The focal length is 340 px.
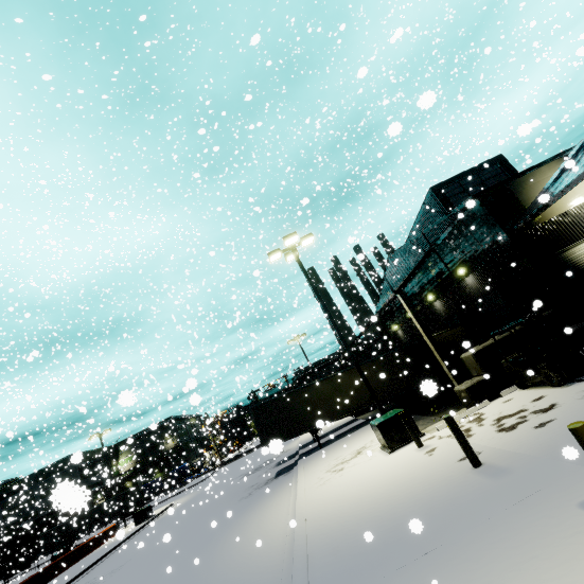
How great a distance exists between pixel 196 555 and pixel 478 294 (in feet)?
63.5

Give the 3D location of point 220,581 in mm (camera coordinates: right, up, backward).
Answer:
(-1952, -7903, -9007)

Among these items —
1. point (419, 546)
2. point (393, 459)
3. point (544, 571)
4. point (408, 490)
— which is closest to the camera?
point (544, 571)

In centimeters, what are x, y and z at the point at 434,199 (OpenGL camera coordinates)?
(855, 556, -2121)

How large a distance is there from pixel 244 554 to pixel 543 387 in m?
11.1

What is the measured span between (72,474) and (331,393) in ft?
230

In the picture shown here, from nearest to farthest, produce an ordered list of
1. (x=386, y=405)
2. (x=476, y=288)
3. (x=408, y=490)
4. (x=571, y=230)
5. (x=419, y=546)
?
(x=419, y=546), (x=408, y=490), (x=571, y=230), (x=476, y=288), (x=386, y=405)

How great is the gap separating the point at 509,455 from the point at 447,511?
2.16 meters

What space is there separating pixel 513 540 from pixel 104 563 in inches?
1039

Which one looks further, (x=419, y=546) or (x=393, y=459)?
(x=393, y=459)

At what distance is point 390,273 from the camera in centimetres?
3066

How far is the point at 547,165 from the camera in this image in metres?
17.8

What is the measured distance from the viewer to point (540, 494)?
5.55 metres

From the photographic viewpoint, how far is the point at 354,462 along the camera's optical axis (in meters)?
13.6

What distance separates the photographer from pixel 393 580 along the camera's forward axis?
5108 millimetres

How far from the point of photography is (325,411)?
21907mm

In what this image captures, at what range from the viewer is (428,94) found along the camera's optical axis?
3.17 metres

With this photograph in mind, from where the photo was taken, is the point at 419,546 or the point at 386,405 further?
the point at 386,405

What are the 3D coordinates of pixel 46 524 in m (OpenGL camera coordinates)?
(-44.46, -41.98, -58.04)

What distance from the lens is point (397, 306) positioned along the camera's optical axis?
106ft

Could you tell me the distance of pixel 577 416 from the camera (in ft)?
27.0

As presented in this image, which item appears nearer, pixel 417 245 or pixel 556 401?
pixel 556 401

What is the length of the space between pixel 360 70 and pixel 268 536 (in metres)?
12.6
